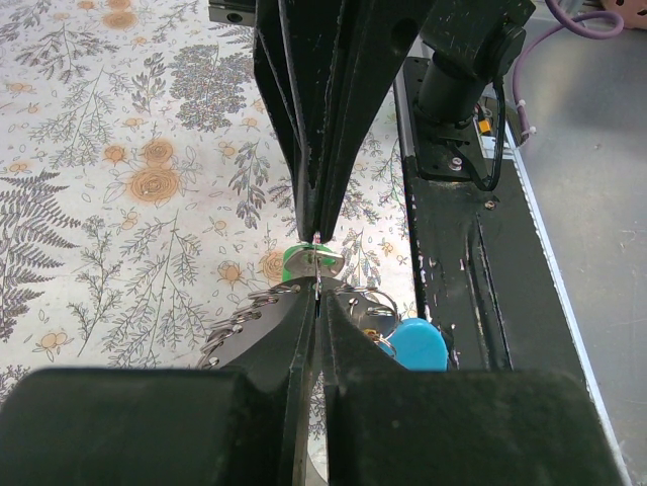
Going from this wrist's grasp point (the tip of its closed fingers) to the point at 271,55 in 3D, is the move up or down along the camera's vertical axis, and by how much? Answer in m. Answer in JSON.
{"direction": "up", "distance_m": 0.088}

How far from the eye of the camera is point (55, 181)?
0.344m

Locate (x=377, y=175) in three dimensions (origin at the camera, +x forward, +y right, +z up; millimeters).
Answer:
(389, 51, 72)

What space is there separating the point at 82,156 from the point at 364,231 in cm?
27.1

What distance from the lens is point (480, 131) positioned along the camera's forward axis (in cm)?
44.4

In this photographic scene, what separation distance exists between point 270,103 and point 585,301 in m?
0.317

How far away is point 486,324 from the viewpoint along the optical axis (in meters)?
0.312

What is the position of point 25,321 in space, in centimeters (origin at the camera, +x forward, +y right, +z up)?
(27.7, -21.4, -5.2)

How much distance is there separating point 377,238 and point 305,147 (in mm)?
226

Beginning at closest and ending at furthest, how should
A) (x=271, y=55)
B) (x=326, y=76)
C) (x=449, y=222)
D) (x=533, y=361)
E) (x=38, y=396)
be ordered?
1. (x=38, y=396)
2. (x=326, y=76)
3. (x=271, y=55)
4. (x=533, y=361)
5. (x=449, y=222)

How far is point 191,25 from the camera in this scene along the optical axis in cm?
49.3

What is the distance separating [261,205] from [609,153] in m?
0.394

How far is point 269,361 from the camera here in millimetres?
81

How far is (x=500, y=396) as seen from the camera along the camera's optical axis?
0.108ft

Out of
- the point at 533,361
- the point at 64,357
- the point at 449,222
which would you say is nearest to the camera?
the point at 64,357

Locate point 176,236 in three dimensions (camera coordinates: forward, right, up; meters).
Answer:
(0.327, -0.125, 0.010)

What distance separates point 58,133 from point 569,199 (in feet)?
1.673

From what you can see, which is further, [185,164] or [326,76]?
[185,164]

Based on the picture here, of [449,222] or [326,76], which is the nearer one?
[326,76]

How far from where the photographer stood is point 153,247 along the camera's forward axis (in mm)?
319

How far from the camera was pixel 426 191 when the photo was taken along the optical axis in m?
0.381

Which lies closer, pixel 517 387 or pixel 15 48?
pixel 517 387

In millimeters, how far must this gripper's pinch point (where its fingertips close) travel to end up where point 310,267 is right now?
16

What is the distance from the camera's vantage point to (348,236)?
346 mm

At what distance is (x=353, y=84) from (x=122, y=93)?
388 mm

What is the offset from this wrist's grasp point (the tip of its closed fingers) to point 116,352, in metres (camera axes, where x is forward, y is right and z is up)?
(0.123, -0.142, -0.054)

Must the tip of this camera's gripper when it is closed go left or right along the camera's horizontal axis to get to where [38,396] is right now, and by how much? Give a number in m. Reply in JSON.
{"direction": "left", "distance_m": 0.020}
